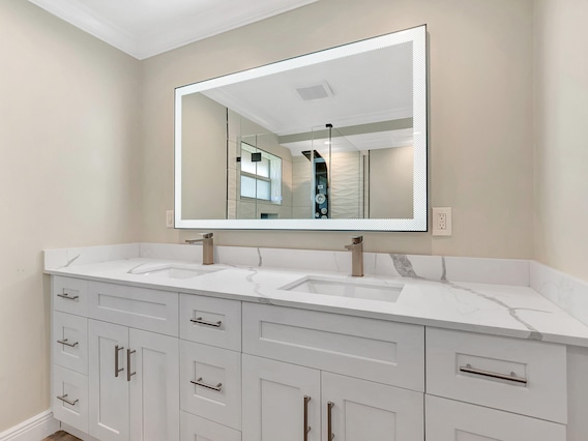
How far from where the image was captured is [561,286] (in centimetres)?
92

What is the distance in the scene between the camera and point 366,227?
1.49m

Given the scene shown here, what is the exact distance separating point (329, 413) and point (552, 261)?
92 cm

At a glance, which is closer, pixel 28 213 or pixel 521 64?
pixel 521 64

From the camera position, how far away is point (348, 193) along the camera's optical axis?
1.53 m

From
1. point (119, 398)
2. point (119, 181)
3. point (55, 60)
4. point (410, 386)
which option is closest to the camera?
point (410, 386)

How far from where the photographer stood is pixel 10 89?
1.59m

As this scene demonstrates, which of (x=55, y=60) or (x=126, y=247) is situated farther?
(x=126, y=247)

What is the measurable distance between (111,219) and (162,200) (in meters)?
0.33

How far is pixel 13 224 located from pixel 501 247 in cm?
231

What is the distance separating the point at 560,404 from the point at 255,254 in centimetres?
141

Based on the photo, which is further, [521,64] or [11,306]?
[11,306]

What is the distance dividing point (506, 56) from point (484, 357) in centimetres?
121

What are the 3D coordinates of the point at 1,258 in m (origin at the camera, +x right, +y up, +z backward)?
(-1.43, -0.19, -1.57)

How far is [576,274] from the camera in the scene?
87cm

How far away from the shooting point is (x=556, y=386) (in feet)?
2.41

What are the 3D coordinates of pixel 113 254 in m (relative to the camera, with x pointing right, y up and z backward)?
(-1.18, -0.22, -2.06)

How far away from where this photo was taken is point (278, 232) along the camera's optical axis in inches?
69.5

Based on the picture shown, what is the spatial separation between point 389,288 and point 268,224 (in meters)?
0.77

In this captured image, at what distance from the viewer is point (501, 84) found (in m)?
1.26

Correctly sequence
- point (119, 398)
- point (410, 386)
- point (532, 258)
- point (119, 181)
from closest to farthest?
point (410, 386), point (532, 258), point (119, 398), point (119, 181)

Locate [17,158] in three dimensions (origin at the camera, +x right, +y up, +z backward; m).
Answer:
(-1.39, 0.31, -1.61)

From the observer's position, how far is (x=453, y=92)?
1338mm
